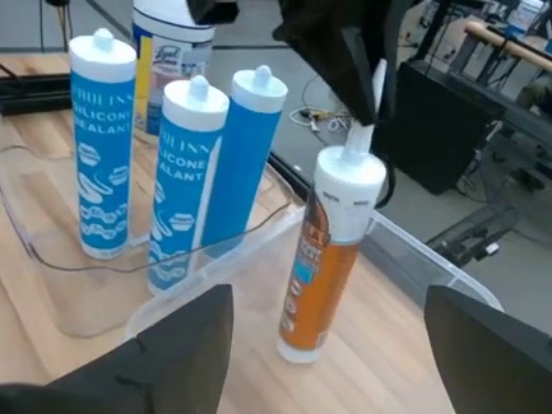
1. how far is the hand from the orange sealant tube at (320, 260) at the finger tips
approx. 0.204 m
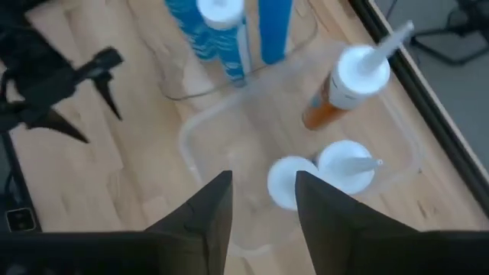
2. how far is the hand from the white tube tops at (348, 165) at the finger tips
approx. 0.127 m
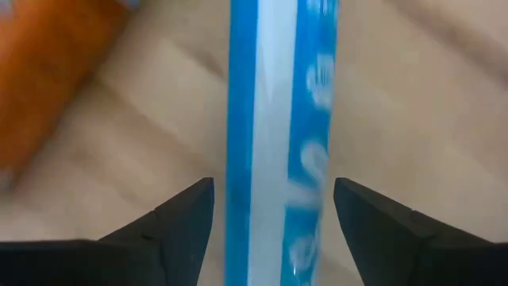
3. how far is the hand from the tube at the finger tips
approx. 0.023 m
